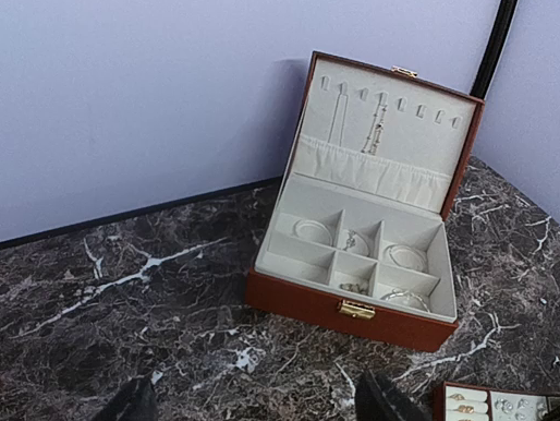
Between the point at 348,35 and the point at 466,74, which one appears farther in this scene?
the point at 466,74

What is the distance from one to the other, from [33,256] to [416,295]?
481 mm

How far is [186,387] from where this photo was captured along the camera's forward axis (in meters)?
0.319

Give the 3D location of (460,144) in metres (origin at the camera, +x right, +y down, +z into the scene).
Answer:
(0.241, -0.085, 0.454)

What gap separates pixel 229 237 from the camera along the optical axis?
480mm

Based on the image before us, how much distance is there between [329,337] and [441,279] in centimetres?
15.4

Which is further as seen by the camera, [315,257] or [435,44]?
[435,44]

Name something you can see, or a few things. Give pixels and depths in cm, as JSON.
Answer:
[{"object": "lid", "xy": [378, 130], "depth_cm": 47.1}]

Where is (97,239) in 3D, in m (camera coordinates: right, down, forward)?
(-0.230, 0.038, 0.434)

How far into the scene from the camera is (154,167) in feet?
1.591

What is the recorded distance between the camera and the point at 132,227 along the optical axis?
463mm

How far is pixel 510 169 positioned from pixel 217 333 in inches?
31.56

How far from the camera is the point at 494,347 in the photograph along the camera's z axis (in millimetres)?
403

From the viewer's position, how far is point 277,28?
449 millimetres

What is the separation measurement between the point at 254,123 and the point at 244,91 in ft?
0.190

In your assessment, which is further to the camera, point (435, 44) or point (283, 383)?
point (435, 44)

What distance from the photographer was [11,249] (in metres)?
0.389

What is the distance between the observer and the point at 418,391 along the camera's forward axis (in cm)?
35.1
